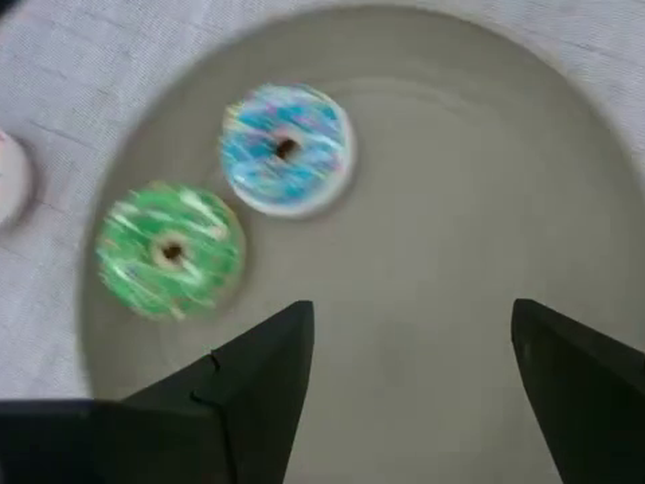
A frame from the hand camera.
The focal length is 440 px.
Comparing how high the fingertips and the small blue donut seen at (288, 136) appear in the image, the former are lower.
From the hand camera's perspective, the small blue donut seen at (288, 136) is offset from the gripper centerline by 0.039 metres up.
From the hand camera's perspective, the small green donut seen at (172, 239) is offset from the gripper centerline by 0.005 metres up.
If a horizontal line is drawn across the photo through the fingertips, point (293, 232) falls above it.
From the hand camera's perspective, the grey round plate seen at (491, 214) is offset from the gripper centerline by 0.012 metres up.
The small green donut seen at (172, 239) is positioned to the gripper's left.
